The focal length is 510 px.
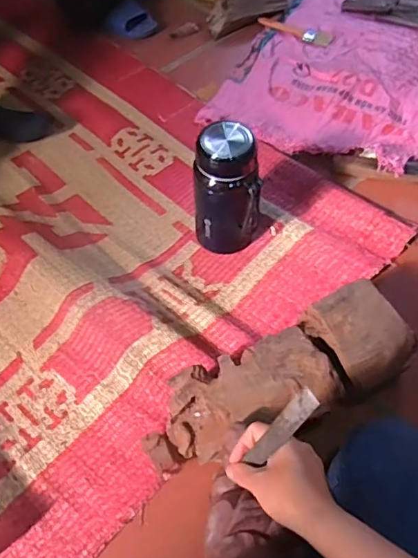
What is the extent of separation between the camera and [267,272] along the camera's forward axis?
85.1 cm

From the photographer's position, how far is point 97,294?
77.3cm

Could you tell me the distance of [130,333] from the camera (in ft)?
2.484

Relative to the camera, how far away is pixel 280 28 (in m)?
1.204

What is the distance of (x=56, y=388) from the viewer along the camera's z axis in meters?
0.737

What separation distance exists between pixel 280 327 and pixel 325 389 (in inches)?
6.25

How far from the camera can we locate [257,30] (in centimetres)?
120.4

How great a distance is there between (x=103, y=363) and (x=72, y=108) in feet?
1.960

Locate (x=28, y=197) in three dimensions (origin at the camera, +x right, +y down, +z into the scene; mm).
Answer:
(-327, -148, 926)

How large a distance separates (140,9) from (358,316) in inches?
36.09

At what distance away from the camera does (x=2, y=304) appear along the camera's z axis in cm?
80.5

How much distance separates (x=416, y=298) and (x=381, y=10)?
2.583 ft

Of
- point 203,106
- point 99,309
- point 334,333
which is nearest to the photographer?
point 334,333

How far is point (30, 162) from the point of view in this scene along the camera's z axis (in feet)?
3.251

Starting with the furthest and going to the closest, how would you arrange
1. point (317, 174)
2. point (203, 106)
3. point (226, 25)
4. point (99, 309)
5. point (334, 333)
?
point (226, 25)
point (203, 106)
point (317, 174)
point (99, 309)
point (334, 333)

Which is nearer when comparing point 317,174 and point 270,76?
point 317,174

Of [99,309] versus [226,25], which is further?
[226,25]

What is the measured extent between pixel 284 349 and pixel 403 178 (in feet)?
1.476

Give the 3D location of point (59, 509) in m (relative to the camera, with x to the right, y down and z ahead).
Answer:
(-0.192, 0.296, 0.649)

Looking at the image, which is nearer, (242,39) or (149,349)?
(149,349)

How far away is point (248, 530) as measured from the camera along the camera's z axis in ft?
1.692

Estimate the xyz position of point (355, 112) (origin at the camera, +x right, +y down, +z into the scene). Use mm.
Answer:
(290, -329, 1022)

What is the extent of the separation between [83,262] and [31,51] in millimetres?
645
